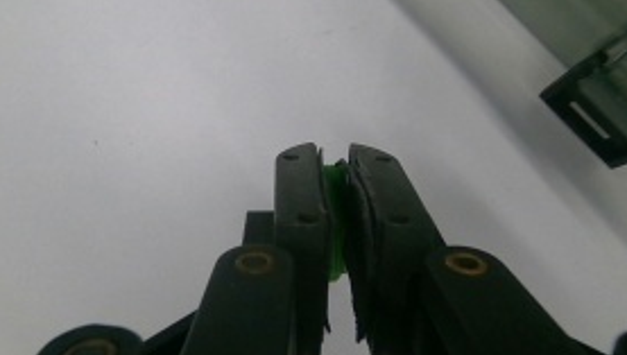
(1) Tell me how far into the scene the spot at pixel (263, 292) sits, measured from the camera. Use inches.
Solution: approx. 2.6 in
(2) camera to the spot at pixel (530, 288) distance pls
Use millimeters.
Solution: approx. 136 mm
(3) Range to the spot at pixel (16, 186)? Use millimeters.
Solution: approx. 149 mm
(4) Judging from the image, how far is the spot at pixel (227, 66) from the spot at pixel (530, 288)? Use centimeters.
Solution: approx. 10.6 cm
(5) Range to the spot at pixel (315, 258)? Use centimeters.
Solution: approx. 7.8 cm
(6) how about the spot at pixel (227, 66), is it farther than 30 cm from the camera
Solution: no
